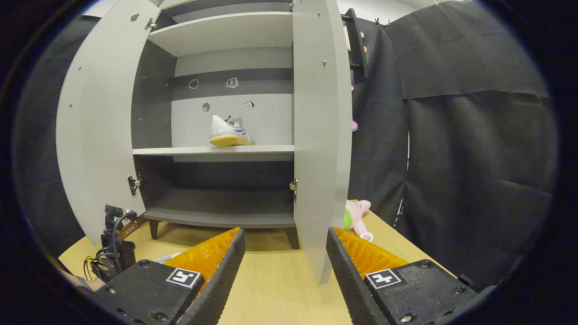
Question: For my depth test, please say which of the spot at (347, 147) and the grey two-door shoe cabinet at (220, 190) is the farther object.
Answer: the grey two-door shoe cabinet at (220, 190)

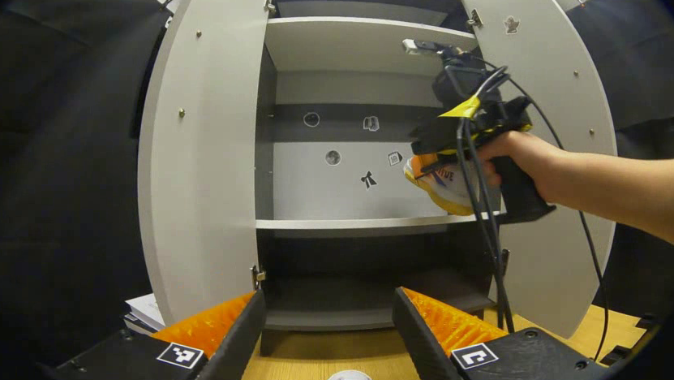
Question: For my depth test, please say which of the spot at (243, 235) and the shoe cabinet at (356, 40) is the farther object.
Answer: the shoe cabinet at (356, 40)

